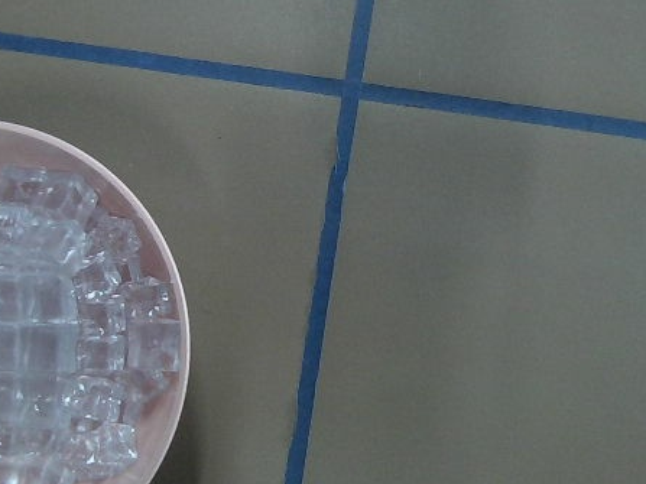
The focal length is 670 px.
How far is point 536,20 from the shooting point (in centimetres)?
39.6

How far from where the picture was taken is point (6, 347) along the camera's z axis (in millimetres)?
322

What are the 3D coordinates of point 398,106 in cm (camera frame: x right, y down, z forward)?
(4.4, -7.9, 39.1)

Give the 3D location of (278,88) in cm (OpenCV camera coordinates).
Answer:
(-2.6, -9.0, 39.1)

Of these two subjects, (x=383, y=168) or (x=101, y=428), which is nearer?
(x=101, y=428)

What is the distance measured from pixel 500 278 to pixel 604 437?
10.6 centimetres

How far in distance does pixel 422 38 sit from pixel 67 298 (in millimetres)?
245

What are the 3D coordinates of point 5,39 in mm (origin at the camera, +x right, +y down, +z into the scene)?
(-188, -120, 391)

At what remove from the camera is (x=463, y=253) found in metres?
0.385

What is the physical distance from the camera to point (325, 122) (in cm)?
39.0

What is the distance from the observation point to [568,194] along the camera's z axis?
388 mm

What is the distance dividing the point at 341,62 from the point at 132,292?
178 millimetres

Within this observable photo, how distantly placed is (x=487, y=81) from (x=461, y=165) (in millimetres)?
52

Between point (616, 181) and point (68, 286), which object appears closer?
point (68, 286)

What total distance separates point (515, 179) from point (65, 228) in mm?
247

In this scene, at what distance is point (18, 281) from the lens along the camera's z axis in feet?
1.059

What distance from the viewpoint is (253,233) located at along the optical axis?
0.385m

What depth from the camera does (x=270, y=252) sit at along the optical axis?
38.4cm

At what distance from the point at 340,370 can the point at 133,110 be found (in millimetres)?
193

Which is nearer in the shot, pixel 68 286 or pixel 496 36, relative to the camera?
pixel 68 286

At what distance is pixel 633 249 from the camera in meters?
0.387
